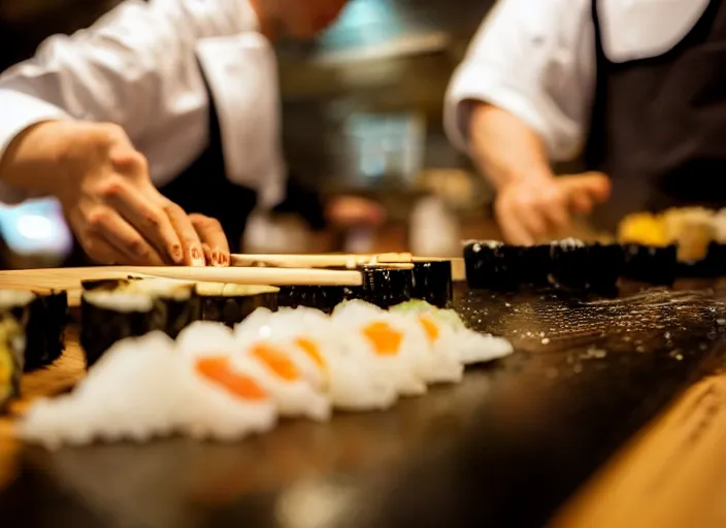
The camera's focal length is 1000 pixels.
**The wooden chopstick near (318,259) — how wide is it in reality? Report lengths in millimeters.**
9 mm.

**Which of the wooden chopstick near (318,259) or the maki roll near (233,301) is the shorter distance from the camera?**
The maki roll.

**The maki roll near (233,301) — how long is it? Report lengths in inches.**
1.8 in.

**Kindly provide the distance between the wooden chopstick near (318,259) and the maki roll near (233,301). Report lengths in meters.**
0.153 m.

